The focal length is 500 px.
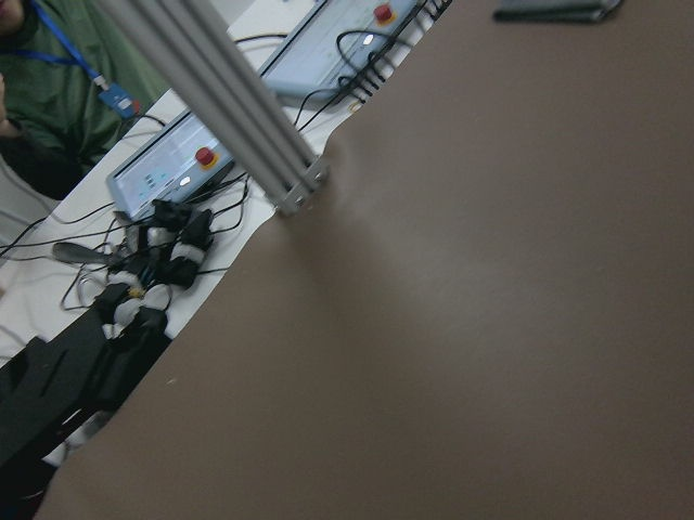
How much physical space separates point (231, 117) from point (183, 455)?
0.283 m

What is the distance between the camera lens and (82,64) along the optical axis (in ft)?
4.056

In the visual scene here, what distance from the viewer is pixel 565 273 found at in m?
0.345

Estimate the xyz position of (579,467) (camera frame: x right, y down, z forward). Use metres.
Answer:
(0.129, 0.114, 0.280)

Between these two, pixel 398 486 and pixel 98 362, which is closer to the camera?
pixel 398 486

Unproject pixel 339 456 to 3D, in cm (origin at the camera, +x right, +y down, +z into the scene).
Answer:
(-0.5, 13.4, 34.8)

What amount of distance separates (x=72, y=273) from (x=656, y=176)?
87.7cm

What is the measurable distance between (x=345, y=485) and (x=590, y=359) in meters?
0.177

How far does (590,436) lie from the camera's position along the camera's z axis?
11.24 inches

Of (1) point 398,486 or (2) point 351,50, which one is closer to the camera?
(1) point 398,486

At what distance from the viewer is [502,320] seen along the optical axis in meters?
0.348

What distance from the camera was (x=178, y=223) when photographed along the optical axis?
2.345 feet

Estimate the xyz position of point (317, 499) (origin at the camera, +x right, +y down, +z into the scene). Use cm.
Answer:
(-2.0, 16.0, 33.9)

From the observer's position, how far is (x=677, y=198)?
13.30 inches

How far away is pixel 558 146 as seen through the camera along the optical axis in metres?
0.406

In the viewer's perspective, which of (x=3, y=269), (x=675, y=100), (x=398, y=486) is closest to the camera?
(x=398, y=486)

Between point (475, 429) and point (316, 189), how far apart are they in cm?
29.1

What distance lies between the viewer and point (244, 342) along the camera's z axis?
446 mm

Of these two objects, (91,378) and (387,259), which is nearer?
(387,259)

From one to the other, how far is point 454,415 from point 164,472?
244 millimetres

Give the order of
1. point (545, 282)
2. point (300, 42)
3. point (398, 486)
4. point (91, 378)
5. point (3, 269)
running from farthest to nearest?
point (3, 269) → point (300, 42) → point (91, 378) → point (545, 282) → point (398, 486)

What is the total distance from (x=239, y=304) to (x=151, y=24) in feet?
0.799

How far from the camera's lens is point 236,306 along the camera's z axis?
18.74 inches
